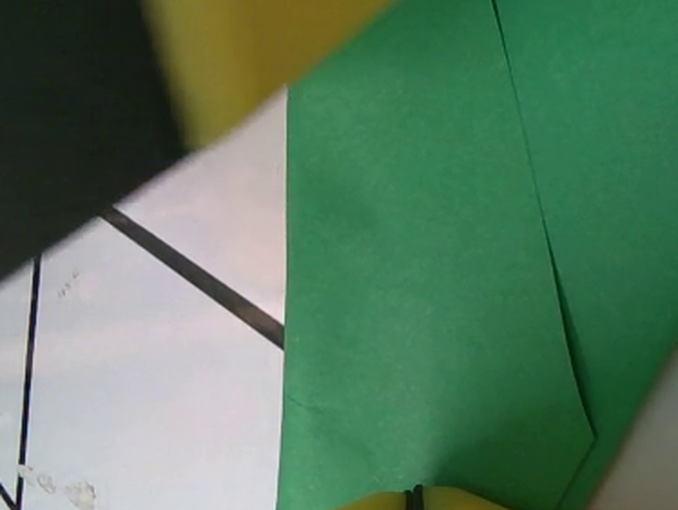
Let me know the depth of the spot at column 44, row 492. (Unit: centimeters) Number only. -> 19.2
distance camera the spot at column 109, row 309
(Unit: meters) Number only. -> 0.158
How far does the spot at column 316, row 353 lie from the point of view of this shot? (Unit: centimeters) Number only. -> 10.9
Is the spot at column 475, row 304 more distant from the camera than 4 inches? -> no
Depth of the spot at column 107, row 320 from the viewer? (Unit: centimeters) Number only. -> 15.8
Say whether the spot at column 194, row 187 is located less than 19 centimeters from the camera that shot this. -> yes
